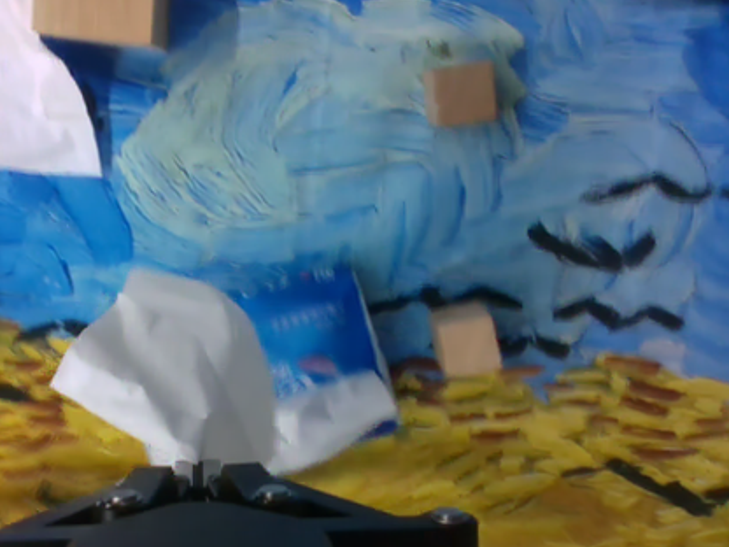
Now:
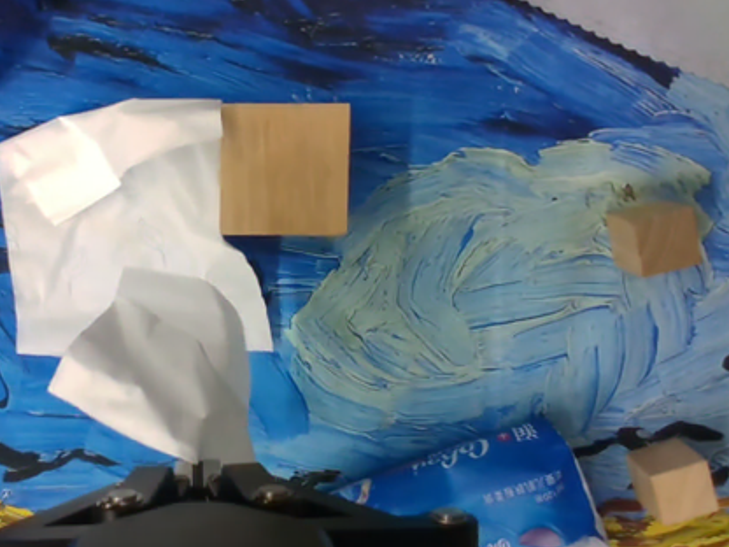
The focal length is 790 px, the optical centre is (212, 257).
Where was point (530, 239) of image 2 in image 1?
[349, 89]
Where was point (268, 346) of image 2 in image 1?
[98, 171]
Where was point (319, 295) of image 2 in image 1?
[148, 125]
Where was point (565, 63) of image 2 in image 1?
out of view
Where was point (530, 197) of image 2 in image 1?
[351, 47]
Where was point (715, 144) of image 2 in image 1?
[530, 9]
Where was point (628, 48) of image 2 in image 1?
out of view
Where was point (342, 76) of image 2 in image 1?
out of view
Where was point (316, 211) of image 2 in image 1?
[121, 17]
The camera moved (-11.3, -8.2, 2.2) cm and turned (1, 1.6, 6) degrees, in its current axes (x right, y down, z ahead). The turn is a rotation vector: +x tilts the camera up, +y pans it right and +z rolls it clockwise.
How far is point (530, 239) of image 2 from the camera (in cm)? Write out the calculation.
Same point in image 1: (349, 89)
Lens distortion: small
Without the rotation = (349, 89) rotated by (-1, -1.6, -6) degrees = (309, 92)
Parallax in x = 309 - 530 = -221 px
Pixels from centre = 309 - 212 = 97 px
Depth = (focal length * move right - pixels from centre * move ahead) / parallax = (790 * (-11.3) - 97 * 2.2) / (-221) = (-8927 - 213.4) / (-221) = -9140.4 / (-221) = 41.4 cm
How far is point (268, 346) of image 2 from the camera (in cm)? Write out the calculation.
Same point in image 1: (98, 171)
Lens distortion: small
Without the rotation = (98, 171) rotated by (-1, -1.6, -6) degrees = (68, 198)
Parallax in x = 68 - 268 = -200 px
Pixels from centre = 68 - 212 = -144 px
Depth = (focal length * move right - pixels from centre * move ahead) / parallax = (790 * (-11.3) - (-144) * 2.2) / (-200) = (-8927 - (-316.8)) / (-200) = -8610.2 / (-200) = 43.1 cm
